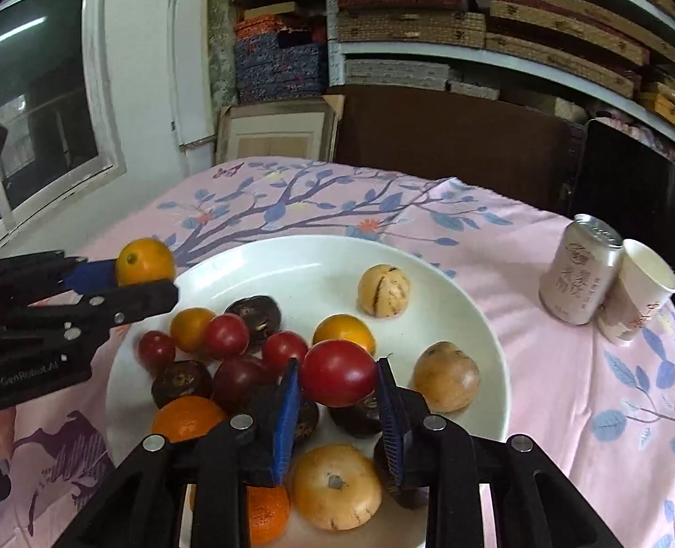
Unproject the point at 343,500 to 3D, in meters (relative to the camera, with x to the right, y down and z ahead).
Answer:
(0.003, 0.094, 0.097)

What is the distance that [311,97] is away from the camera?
3.353 feet

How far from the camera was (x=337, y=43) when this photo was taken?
0.883m

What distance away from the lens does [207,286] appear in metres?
0.233

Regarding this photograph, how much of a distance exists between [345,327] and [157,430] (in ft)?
0.393

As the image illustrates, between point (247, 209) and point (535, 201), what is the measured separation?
2.972 ft

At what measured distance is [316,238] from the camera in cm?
26.5

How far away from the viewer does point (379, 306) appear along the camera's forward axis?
213 mm

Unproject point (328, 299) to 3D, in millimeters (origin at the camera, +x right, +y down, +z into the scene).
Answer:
(-8, 21, 242)

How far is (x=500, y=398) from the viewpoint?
0.136 meters

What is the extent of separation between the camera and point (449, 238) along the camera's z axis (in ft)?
1.048

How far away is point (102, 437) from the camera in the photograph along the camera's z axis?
0.460ft

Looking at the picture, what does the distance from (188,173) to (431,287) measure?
1433 millimetres

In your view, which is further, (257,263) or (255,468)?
(257,263)

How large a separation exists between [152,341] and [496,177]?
101.8 centimetres

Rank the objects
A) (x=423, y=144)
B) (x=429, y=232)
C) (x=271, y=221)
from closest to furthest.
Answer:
(x=429, y=232) < (x=271, y=221) < (x=423, y=144)

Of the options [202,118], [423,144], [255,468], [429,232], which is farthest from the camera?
[202,118]

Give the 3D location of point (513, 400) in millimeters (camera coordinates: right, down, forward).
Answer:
(121, 85, 164)

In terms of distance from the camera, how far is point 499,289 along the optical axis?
253 mm

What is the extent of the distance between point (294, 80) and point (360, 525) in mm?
1438

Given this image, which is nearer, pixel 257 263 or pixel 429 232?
pixel 257 263

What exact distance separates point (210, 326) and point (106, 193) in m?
1.256

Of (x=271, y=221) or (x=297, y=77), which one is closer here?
(x=271, y=221)
